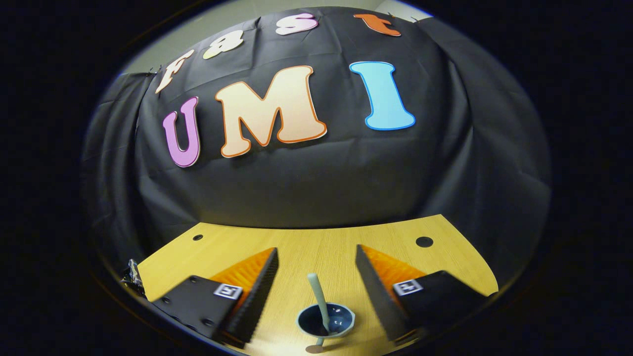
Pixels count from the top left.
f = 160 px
Which is nearer in depth, point 259,206 or point 323,129?
Answer: point 323,129
Which is nearer in depth, point 258,67 or point 378,255?
Answer: point 378,255
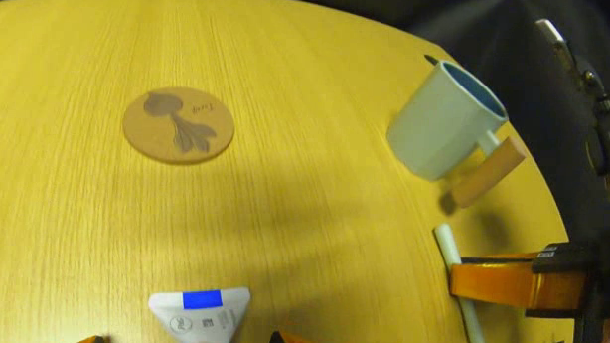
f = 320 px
Which is nearer in depth, point 92,292 or point 127,46?
Answer: point 92,292
Which is nearer in depth, point 400,177 or point 83,126?
Answer: point 83,126
